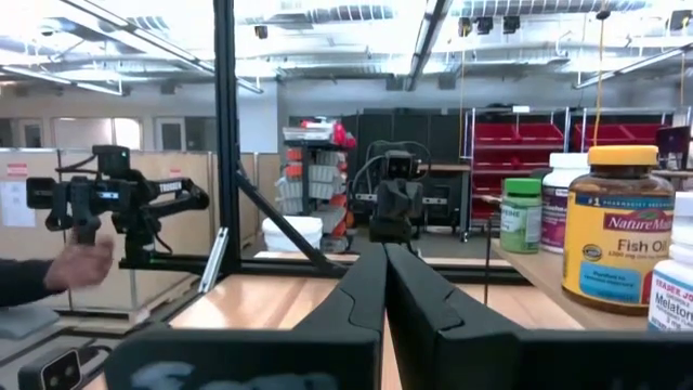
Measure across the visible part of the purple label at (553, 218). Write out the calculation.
Actual span ~ 7.5 cm
Edge pixels: (552, 245), (555, 187)
Span in the image = sqrt((555 - 552)**2 + (245 - 187)**2) = 58 px
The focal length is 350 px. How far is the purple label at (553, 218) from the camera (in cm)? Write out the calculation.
Depth = focal length * actual span / span in the image = 350 * 7.5 / 58 = 45.3 cm
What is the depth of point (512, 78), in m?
4.737
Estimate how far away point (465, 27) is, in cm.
396.0
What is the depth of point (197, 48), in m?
4.376
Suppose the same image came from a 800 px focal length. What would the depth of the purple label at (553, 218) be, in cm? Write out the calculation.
Depth = focal length * actual span / span in the image = 800 * 7.5 / 58 = 103.4 cm
